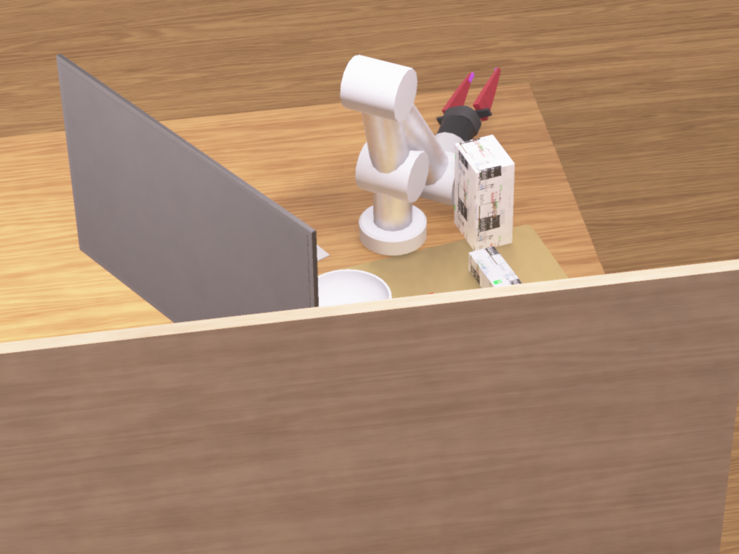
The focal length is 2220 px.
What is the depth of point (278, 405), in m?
2.771
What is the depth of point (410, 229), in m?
3.572
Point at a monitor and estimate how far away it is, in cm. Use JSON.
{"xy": [177, 214], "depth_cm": 316.1}
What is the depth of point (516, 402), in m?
2.834
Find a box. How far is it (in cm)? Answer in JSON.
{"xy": [483, 192], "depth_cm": 351.1}
